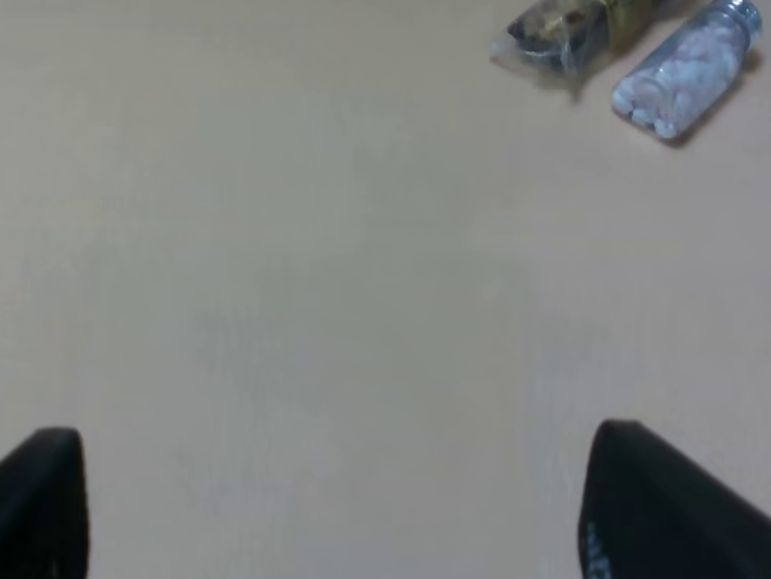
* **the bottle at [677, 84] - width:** 4.3 centimetres
